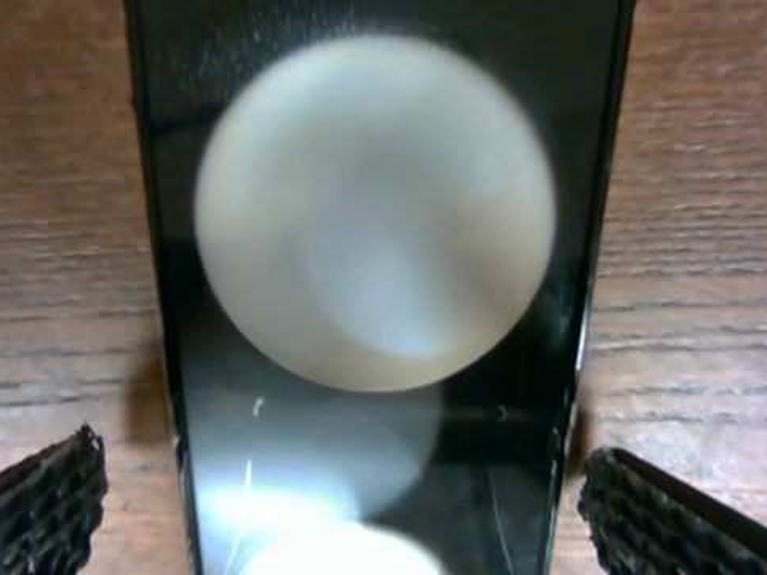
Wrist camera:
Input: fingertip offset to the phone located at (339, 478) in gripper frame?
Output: 0.1 inches left; 0.2 inches down; 0.1 inches forward
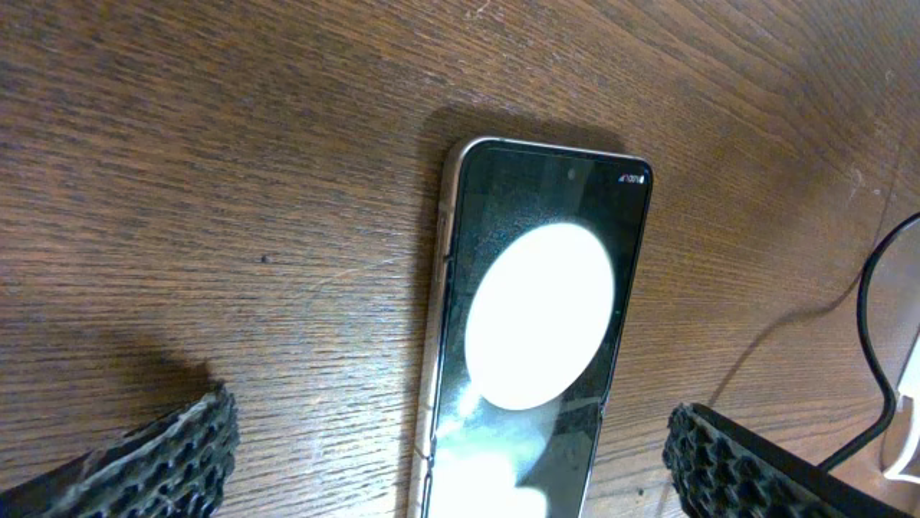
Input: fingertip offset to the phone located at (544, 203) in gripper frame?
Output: 0.9 inches right; 1.2 inches up; 1.8 inches forward
